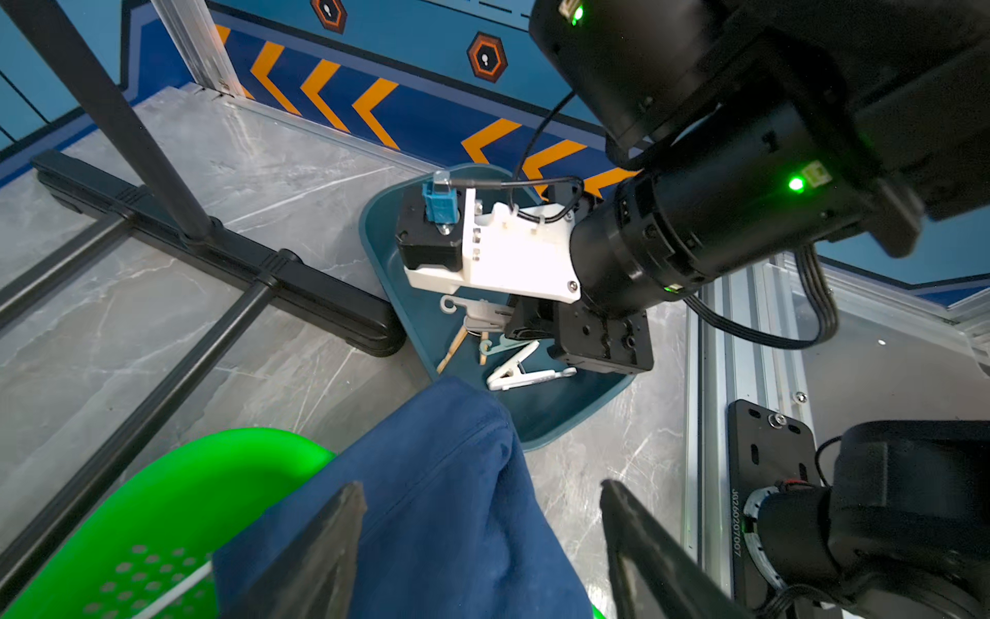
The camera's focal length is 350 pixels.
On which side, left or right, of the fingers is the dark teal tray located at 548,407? right
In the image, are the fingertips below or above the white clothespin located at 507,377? below
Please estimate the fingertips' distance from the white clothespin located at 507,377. 20.7 centimeters
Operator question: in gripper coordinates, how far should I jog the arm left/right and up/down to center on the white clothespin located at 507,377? right by 1.9 centimeters; down by 10.1 centimeters
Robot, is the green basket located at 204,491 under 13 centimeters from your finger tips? no
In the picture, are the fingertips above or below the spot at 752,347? below
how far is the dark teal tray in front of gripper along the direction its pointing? 16.7 centimeters
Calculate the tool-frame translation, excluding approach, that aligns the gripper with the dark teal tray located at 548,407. right by 5.5 centimeters; down by 12.1 centimeters
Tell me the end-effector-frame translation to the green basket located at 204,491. left by 14.4 centimeters; down by 7.3 centimeters; forward by 5.6 centimeters
